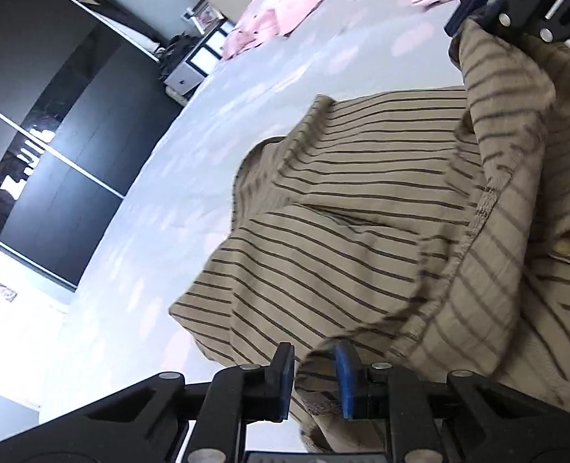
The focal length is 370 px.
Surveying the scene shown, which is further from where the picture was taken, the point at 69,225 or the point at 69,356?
the point at 69,225

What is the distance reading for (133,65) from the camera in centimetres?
215.4

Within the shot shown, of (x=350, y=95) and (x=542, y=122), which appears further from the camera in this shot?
(x=350, y=95)

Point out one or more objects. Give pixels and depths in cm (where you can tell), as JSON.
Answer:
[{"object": "tan dark-striped cotton shirt", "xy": [488, 250]}, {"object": "pale pink-dotted bedsheet", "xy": [215, 141], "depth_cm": 80.2}]

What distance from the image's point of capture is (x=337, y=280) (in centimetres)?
24.7

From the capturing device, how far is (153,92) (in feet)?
7.391

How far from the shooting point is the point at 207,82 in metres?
1.460

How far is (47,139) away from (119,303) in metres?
1.851

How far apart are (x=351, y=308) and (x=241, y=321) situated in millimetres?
105

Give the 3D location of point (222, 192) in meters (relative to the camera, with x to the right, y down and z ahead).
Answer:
(-0.102, -0.064, 0.596)

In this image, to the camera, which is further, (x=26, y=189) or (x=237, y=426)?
(x=26, y=189)

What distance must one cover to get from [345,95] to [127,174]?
6.940 ft

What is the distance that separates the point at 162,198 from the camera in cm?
90.2

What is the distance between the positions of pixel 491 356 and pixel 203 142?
0.854m

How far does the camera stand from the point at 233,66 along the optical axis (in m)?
1.225

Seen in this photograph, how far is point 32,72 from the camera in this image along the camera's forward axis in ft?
5.931

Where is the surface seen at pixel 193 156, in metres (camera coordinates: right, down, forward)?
(-0.228, -0.186, 0.884)

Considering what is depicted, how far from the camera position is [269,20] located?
1.053m
